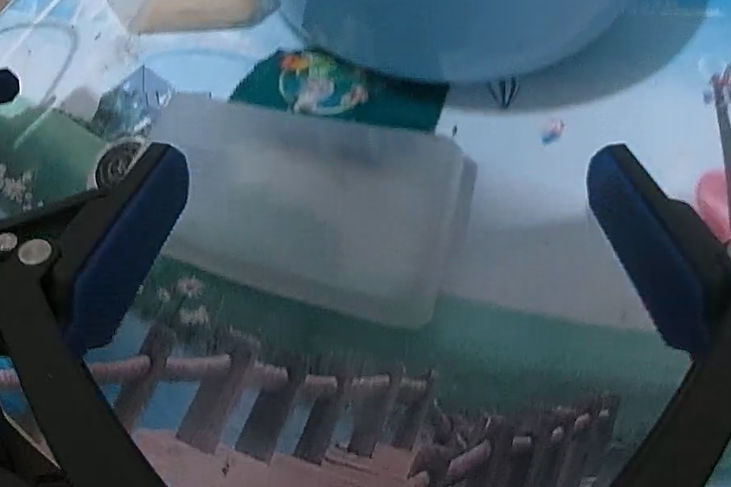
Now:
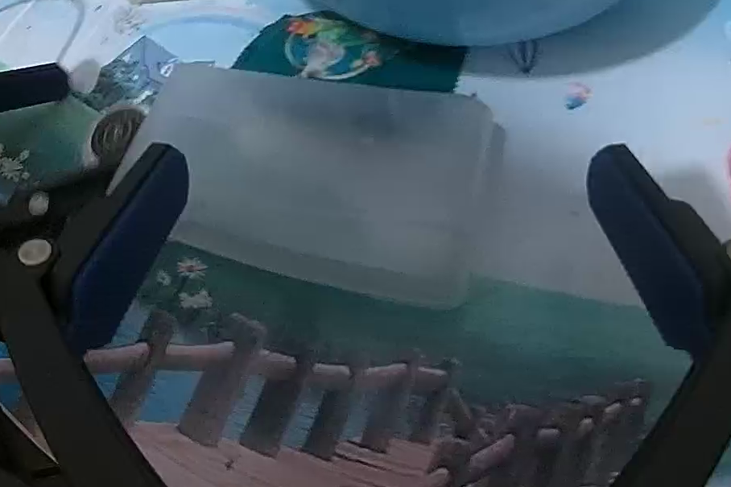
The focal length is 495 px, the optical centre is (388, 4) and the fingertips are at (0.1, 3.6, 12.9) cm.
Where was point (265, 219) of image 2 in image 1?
[260, 242]
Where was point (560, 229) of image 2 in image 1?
[533, 256]
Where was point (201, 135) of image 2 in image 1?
[198, 161]
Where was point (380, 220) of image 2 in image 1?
[361, 247]
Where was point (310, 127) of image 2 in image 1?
[300, 159]
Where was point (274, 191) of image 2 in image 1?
[269, 217]
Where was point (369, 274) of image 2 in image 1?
[351, 296]
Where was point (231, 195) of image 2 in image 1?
[225, 218]
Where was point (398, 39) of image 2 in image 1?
[385, 76]
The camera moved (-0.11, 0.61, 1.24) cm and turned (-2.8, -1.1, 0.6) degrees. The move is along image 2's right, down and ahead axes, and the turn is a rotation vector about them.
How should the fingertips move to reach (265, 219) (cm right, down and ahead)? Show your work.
In image 1: (260, 242)
Lens distortion: too large to triangulate
Depth by eye ~ 13.1 cm
Right of the camera ~ -3.6 cm
Down from the camera ~ 6.2 cm
Offset = (right, down, depth) - fingertips = (-3.6, 6.2, 13.1) - (0.1, 3.6, 12.9) = (-3.7, 2.6, 0.2) cm
Between the fingers? no
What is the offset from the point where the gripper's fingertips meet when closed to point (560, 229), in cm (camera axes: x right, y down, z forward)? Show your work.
In image 1: (533, 256)
Lens distortion: noticeable, but triangulation still works here
Without the rotation = (533, 256) rotated by (2.8, 1.1, -0.6) degrees = (542, 226)
Parallax in x = 542 - 560 = -18 px
Pixels from centre = 542 - 388 = 154 px
Depth = (focal length * move right - pixels from centre * move ahead) / parallax = (495 * (-0.11) - 154 * 1.24) / (-18) = (-54.45 - 190.96) / (-18) = -245.41 / (-18) = 13.6 cm
Right of the camera ~ 5.4 cm
Down from the camera ~ 7.0 cm
Offset = (right, down, depth) - fingertips = (5.4, 7.0, 13.6) - (0.1, 3.6, 12.9) = (5.3, 3.4, 0.7) cm
Between the fingers? no
